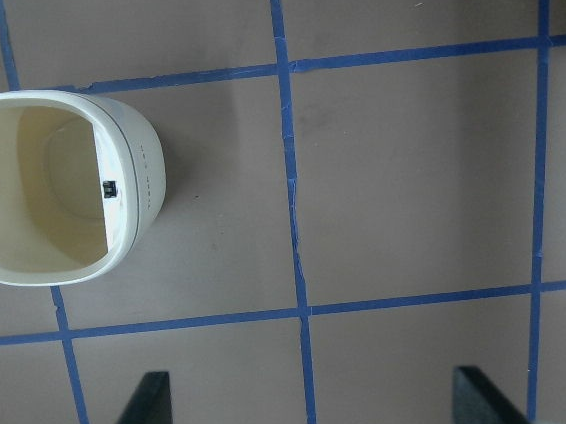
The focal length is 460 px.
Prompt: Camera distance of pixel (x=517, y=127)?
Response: 435 millimeters.

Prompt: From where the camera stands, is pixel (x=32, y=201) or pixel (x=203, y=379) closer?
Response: Pixel (x=32, y=201).

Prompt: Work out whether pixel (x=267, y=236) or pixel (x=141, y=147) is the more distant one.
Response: Pixel (x=267, y=236).

